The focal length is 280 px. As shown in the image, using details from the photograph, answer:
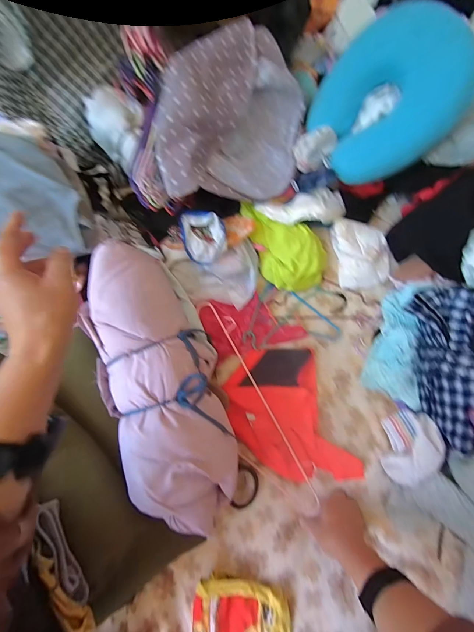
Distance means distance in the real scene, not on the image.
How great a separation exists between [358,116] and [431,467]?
27.52 inches

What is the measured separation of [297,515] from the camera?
1.752 feet

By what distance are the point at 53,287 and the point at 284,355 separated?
0.425 metres

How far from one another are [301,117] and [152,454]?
75.2 cm

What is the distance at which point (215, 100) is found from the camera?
1.734ft

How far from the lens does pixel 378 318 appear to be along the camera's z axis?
0.601 metres

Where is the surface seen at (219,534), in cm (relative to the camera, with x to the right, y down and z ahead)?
(-3.2, 40.5, 51.6)

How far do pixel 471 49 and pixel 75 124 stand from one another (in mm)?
748

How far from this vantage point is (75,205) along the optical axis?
1.613ft

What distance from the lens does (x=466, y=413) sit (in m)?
0.465

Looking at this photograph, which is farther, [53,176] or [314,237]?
[314,237]

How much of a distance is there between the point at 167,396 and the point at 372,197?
2.043 ft

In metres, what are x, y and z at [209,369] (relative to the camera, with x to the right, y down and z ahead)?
(-0.050, 0.098, 0.505)

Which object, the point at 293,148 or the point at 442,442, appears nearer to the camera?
the point at 442,442

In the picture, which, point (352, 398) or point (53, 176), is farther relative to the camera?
point (352, 398)

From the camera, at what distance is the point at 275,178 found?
2.083 feet

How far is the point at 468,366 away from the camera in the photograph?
45.5cm

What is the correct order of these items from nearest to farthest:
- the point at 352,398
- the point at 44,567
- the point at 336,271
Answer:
the point at 44,567 → the point at 352,398 → the point at 336,271

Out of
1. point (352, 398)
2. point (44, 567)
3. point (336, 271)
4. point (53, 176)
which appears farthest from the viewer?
point (336, 271)

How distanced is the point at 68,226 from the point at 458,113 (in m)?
0.720

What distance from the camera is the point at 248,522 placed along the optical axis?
1.693 ft

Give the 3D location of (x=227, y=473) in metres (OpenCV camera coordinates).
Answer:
(-0.015, 0.245, 0.434)

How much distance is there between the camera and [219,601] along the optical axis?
46.3 cm
